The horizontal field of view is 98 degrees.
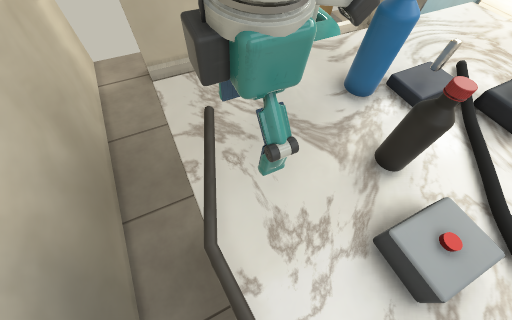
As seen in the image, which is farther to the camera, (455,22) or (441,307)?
(455,22)

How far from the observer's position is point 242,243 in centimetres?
32.1

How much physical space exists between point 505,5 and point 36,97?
4887mm

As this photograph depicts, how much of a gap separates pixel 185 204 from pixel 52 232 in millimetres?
647

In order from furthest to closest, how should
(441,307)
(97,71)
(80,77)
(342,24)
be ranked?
(342,24), (97,71), (80,77), (441,307)

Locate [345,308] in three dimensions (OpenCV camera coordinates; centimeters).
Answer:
(11.3, 18.8, 28.4)

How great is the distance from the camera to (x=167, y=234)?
119.0 cm

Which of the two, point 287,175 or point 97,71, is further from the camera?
point 97,71

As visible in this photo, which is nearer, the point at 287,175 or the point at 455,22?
the point at 287,175

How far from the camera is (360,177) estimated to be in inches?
15.27

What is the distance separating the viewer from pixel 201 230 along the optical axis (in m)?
1.209

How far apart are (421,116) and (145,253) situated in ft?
4.137

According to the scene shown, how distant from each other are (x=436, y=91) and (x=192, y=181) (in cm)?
52.9

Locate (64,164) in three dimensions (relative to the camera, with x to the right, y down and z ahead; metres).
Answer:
(-0.747, 0.018, 0.875)

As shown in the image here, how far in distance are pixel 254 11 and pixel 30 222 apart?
2.679 ft

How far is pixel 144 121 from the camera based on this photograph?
1600 millimetres

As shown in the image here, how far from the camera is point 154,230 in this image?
119.8 centimetres

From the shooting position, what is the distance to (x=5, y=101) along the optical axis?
0.688 metres

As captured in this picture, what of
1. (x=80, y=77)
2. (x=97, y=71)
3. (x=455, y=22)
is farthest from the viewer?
(x=97, y=71)

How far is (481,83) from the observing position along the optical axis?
544mm

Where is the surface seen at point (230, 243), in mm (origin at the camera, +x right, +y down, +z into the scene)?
(-36, 119, 320)

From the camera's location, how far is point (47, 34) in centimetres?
119.3

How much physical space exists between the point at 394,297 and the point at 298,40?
335 millimetres
